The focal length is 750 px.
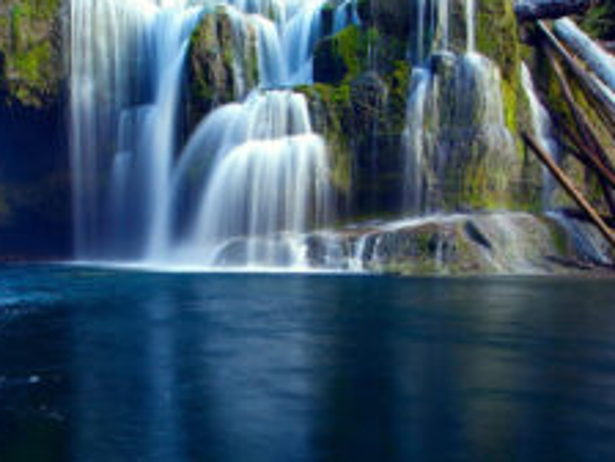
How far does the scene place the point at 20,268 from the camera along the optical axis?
16.4m

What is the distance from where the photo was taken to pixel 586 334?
7601 mm

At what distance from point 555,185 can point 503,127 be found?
1592mm

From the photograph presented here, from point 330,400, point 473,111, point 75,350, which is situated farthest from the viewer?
point 473,111

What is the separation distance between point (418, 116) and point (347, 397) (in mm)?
10701

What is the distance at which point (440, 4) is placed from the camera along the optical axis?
1584 centimetres

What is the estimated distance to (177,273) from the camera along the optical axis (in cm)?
1387

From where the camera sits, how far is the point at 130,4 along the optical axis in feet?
60.1

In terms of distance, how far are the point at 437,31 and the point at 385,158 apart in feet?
9.91

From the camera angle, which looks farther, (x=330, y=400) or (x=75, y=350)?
(x=75, y=350)

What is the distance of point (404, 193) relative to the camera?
15.0 m

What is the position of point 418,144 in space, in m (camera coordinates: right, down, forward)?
(2.13, -1.70, 15.00)

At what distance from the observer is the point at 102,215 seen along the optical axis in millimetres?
18367

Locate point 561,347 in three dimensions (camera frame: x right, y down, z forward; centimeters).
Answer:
(221, 103, 686)

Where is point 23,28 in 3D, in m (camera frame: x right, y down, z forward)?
(-6.90, -4.89, 17.57)

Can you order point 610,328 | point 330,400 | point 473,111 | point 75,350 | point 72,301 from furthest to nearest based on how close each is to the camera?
1. point 473,111
2. point 72,301
3. point 610,328
4. point 75,350
5. point 330,400

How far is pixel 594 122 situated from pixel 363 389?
12.8 meters

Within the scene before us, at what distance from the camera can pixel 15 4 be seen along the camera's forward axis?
17599mm

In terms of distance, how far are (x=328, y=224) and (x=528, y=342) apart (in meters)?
8.31

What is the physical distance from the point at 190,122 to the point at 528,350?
1180 centimetres

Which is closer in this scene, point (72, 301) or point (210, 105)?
point (72, 301)

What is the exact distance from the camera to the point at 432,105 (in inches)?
592

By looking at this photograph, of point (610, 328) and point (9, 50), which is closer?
point (610, 328)
